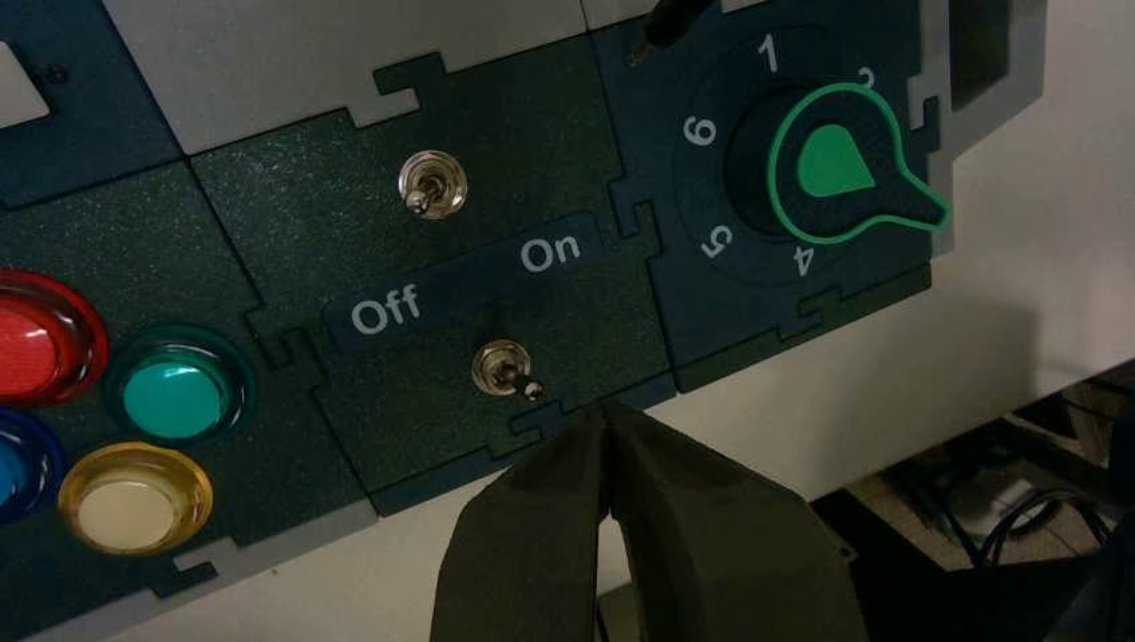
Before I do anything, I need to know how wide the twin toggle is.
1.8 cm
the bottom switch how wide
1.7 cm
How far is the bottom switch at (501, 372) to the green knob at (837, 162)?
10.6 cm
